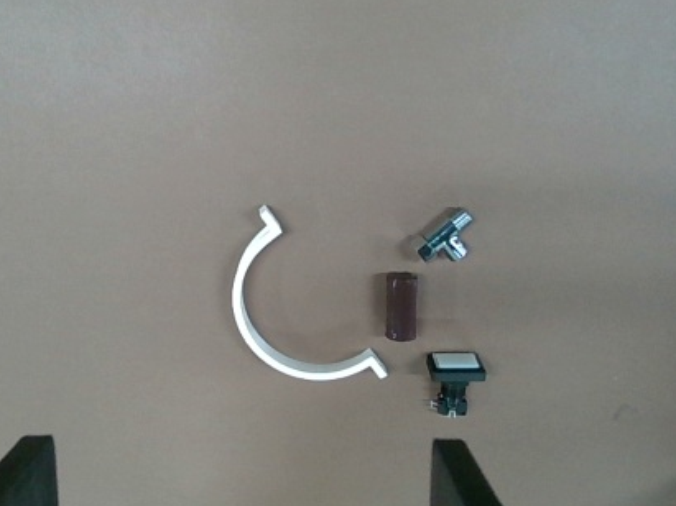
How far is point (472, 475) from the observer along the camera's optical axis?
0.133 m

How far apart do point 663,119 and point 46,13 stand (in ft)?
1.868

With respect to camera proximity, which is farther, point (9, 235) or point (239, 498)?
point (239, 498)

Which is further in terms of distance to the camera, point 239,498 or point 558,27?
point 239,498

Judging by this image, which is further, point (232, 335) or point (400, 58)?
point (232, 335)

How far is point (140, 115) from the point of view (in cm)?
57.3

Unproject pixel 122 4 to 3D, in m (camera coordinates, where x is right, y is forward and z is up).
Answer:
(-0.193, 0.549, 0.224)

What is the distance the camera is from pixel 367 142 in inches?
23.30

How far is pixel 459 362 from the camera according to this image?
2.048 feet

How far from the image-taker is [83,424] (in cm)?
64.3

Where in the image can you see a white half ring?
(275,358)

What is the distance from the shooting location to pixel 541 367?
2.148ft

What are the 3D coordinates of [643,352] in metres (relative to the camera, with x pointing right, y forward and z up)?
(0.300, 0.657, -0.098)

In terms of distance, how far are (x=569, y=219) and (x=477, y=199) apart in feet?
0.295

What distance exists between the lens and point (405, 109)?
587mm

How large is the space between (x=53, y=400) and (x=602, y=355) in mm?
555

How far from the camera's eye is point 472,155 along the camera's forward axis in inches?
23.63

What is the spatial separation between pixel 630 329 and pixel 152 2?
0.550m
